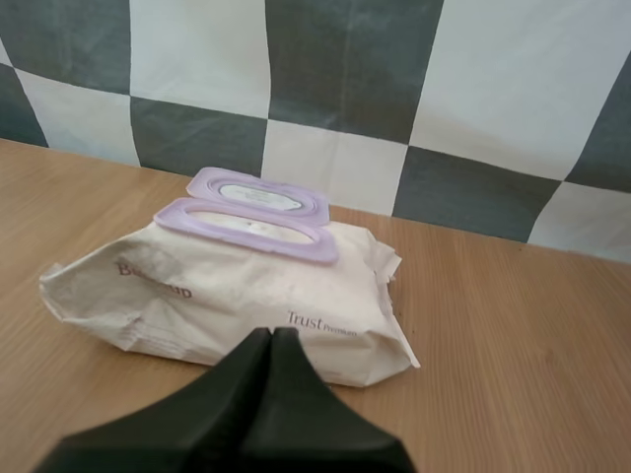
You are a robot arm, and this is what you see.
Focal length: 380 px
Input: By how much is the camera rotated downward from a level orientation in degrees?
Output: 34°
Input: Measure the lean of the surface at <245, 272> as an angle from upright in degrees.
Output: 69°
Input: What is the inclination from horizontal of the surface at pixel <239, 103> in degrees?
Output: 84°
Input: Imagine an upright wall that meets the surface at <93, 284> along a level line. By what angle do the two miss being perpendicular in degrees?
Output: 87°
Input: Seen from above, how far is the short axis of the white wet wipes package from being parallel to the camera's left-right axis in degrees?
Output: 80°
